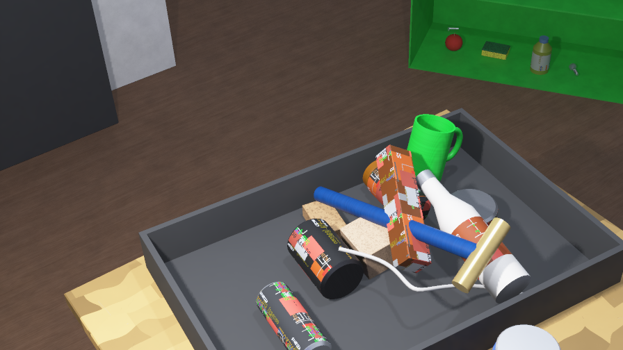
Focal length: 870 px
**How far is the mug at (432, 144) to the spot at pixel (316, 230)? [meters]**
0.24

**distance from camera to the bottle at (472, 228)? [meters]**
1.25

**Work out how far the bottle at (472, 228) is from the spot at pixel (569, 186). [meters]**
1.37

